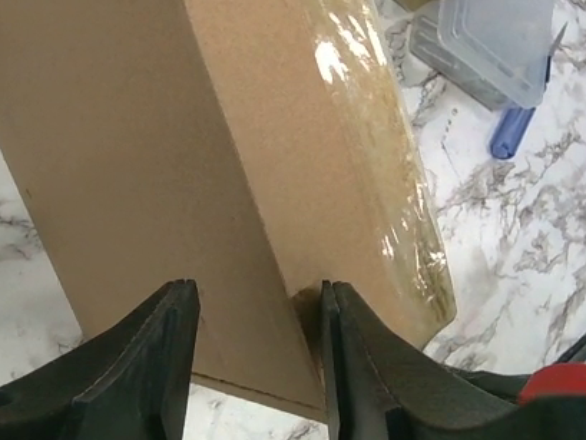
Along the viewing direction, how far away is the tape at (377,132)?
172 millimeters
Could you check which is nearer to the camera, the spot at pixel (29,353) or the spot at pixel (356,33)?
the spot at pixel (356,33)
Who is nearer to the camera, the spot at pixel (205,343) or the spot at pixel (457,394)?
the spot at pixel (457,394)
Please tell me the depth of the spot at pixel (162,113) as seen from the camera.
160 millimeters
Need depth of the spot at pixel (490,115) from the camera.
526 millimeters
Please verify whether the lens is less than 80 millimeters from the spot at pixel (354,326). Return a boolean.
false
